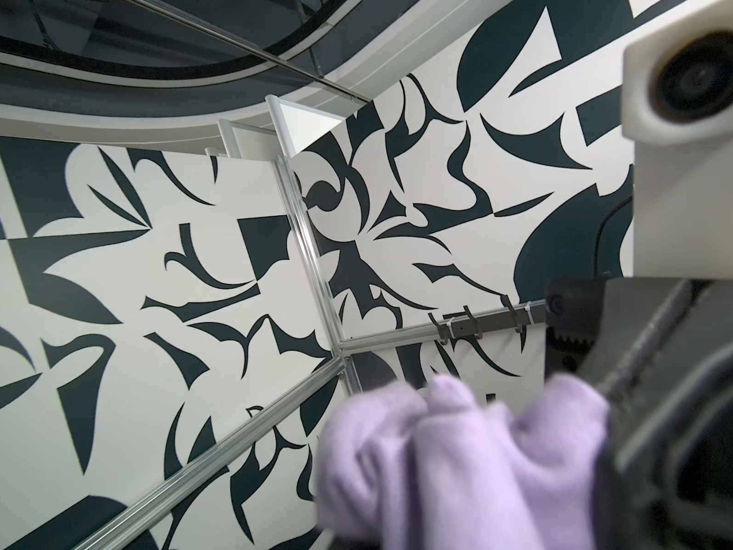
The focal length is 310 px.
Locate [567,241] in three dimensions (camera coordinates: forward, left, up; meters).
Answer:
(0.495, -0.345, 0.054)

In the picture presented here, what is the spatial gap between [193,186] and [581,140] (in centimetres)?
71.2

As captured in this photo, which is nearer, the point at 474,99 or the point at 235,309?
the point at 474,99

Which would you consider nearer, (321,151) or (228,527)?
(228,527)

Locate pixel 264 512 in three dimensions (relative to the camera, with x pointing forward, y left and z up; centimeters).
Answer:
(62.4, 19.3, -42.5)

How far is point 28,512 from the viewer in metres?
0.415

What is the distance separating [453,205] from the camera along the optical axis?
1.954 feet

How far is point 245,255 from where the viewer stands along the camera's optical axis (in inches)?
27.41

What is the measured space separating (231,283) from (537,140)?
24.86 inches

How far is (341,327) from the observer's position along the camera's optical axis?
0.837m

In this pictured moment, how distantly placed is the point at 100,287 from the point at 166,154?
260 mm

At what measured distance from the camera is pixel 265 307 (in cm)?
70.7

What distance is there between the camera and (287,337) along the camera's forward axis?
0.739 m

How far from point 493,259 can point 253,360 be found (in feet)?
1.712

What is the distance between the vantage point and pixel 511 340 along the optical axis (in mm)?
579

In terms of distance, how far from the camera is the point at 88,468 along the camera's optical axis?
45.7cm

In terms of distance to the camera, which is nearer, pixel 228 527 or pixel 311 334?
pixel 228 527

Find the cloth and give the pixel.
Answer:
[456, 466]
